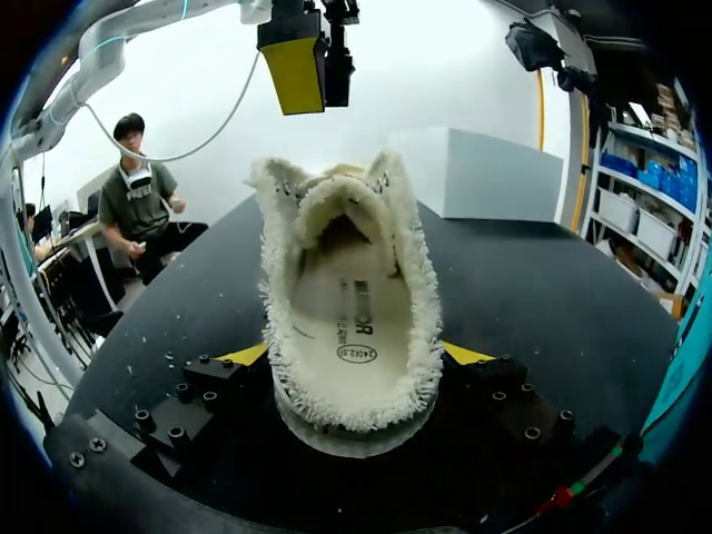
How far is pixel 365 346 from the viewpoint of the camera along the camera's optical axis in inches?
3.87

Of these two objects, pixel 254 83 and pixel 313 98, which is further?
pixel 254 83

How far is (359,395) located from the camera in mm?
74

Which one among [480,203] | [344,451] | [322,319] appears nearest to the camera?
[344,451]

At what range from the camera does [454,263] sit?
21.9 cm

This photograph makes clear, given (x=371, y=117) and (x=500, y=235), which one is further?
(x=371, y=117)

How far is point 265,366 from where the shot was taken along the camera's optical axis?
0.09 m

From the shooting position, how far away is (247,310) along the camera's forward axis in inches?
6.22

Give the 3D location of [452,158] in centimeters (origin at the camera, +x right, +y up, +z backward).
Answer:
(13.8, 15.4, -30.0)

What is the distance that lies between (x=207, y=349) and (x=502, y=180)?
436 millimetres

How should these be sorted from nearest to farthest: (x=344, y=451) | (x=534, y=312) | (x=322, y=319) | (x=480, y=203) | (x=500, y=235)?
(x=344, y=451) → (x=322, y=319) → (x=534, y=312) → (x=500, y=235) → (x=480, y=203)

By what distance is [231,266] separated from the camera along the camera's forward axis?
0.716 ft

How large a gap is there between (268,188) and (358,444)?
0.12 metres

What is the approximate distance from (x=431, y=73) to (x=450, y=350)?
65.81 inches

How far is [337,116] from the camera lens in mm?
1231

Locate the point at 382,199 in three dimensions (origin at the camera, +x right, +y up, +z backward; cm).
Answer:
(1.3, 3.5, -12.6)

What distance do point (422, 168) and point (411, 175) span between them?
0.07 meters

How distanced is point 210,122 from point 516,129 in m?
2.16

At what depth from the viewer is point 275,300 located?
0.09 metres

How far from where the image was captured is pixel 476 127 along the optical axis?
127.2 centimetres

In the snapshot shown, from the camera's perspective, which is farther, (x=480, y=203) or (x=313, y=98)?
(x=480, y=203)

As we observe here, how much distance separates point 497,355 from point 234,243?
11.88 inches

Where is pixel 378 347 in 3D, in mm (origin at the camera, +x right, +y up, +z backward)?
(9, -36, -97)
